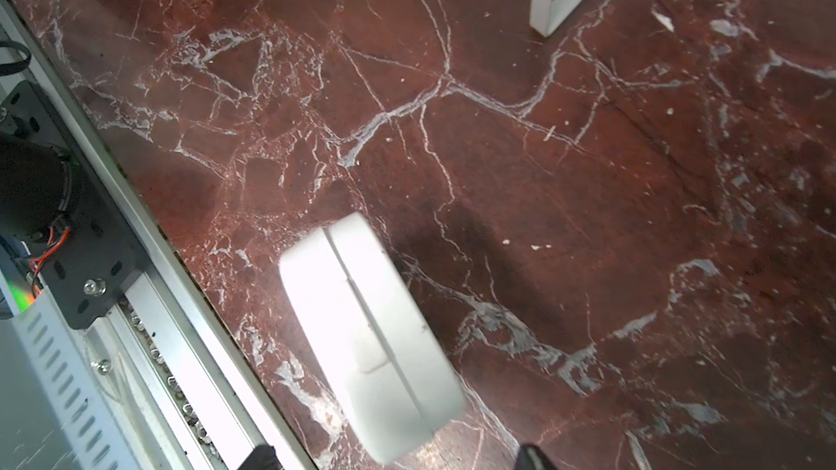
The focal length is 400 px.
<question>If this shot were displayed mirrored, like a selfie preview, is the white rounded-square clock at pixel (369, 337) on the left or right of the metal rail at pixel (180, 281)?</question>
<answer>left</answer>
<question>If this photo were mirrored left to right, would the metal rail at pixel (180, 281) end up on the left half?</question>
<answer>no</answer>
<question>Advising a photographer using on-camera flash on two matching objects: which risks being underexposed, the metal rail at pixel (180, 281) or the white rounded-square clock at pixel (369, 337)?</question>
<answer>the metal rail</answer>
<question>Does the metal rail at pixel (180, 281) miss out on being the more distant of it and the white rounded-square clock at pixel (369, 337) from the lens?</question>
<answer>no</answer>
